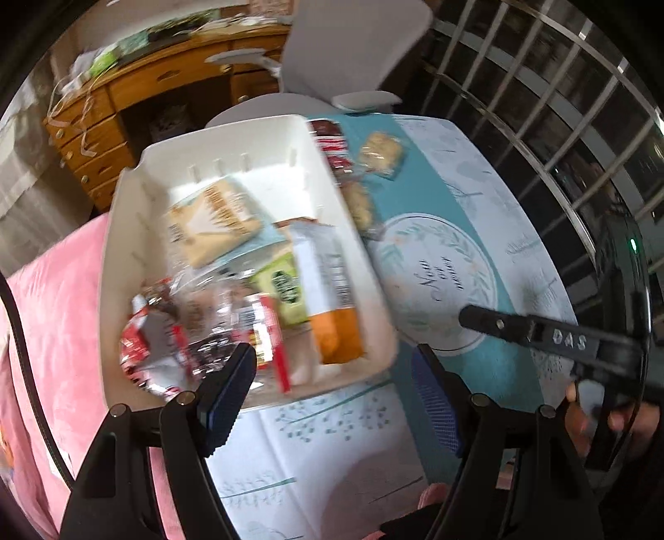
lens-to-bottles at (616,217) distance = Bottles not visible
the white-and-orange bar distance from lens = 20.9 centimetres
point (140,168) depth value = 25.1 centimetres
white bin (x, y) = (233,129)
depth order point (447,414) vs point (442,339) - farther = Point (442,339)
